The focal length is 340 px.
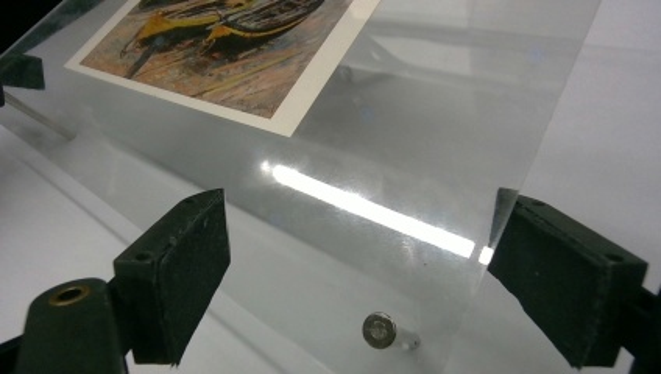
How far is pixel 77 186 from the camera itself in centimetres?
23.6

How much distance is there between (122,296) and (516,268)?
9.1 centimetres

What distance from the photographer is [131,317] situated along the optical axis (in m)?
0.064

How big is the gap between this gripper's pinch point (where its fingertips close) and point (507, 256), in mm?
46

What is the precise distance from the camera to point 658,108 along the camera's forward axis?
0.168 meters

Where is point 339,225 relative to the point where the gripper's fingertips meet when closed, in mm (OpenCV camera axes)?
(-4, 13, 59)

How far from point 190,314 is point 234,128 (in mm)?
177

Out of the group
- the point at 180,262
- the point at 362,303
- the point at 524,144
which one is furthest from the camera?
the point at 524,144

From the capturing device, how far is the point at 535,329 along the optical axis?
4.94 inches

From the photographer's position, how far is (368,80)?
0.758ft

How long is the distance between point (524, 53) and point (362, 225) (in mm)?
153

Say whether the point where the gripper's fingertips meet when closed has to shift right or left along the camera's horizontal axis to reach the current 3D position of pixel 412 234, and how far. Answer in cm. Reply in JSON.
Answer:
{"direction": "right", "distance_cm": 3.0}

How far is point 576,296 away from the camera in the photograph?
0.229ft

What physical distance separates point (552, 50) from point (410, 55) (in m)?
0.086

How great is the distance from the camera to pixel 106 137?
263 mm

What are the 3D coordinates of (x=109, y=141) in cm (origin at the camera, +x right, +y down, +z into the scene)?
(-17.0, -3.5, 25.9)

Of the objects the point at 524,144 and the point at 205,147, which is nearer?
the point at 524,144

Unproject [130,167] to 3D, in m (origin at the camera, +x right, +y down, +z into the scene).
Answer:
(-0.139, -0.013, 0.235)

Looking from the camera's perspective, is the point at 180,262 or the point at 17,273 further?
the point at 17,273

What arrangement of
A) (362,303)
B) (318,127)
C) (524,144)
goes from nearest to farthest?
(362,303), (524,144), (318,127)

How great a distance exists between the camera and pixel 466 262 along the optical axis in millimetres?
146

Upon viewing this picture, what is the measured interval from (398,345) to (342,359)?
2.3 centimetres

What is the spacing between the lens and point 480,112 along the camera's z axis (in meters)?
0.193

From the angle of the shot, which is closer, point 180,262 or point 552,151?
point 180,262

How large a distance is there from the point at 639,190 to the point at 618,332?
11.6 centimetres

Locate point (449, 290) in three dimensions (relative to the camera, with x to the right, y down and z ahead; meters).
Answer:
(0.050, 0.043, 0.141)

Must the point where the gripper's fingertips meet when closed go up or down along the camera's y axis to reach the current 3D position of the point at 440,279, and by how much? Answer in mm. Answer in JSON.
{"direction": "down", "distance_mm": 33}
